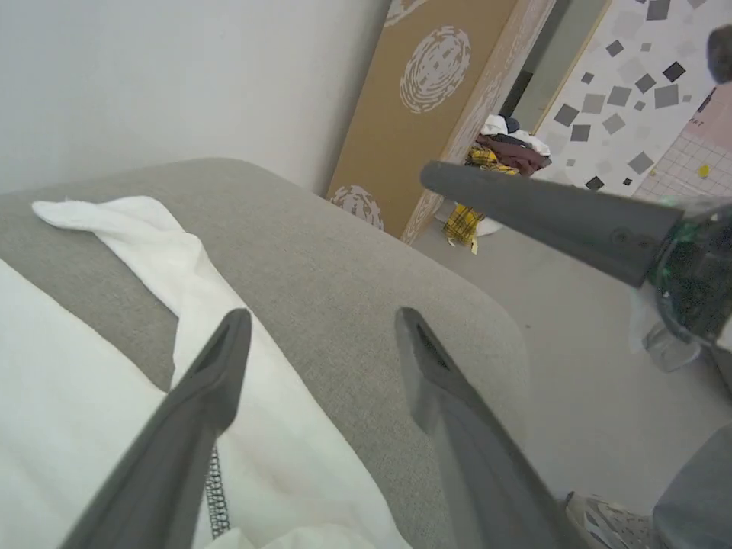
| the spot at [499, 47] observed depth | 27.9in |
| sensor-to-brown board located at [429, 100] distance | 31.4in |
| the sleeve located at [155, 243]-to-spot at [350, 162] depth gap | 28.6in |
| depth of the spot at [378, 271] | 14.5in |
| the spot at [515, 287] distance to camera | 47.3in |
